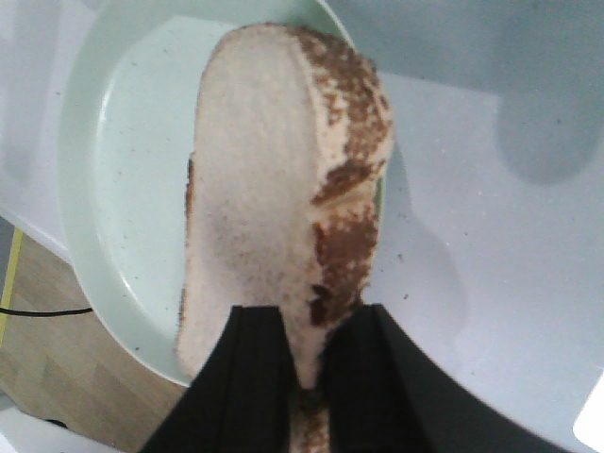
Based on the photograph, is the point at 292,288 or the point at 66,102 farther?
the point at 66,102

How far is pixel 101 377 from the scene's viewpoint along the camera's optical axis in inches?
63.50

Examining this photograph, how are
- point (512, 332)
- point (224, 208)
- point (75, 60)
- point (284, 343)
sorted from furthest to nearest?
point (75, 60)
point (512, 332)
point (224, 208)
point (284, 343)

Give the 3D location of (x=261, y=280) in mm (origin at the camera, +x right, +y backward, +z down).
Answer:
(-9, -118, 17)

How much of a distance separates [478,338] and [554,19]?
0.362ft

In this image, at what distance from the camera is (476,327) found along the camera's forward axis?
0.556 feet

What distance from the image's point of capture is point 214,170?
0.479ft

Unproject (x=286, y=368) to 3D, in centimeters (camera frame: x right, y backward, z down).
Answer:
(-0.3, -9.4, 3.1)

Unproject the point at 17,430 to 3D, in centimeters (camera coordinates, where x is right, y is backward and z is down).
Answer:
(-22.9, -38.0, 17.5)

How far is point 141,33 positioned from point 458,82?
0.155 metres

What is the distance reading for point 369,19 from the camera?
0.591 feet

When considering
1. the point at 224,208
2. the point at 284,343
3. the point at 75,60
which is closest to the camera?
the point at 284,343

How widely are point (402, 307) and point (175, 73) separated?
0.501 ft

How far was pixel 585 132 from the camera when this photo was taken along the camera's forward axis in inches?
5.86

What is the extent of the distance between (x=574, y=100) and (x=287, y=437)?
13.4 cm

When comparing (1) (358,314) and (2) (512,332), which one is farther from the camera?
(2) (512,332)

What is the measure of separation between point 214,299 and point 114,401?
5.464ft

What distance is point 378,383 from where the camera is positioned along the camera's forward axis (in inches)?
3.25

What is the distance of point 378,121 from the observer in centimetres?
9.5

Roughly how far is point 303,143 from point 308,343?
0.042 metres

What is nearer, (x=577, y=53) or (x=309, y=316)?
(x=309, y=316)

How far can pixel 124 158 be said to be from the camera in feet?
0.824

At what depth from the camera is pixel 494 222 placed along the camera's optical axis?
164mm
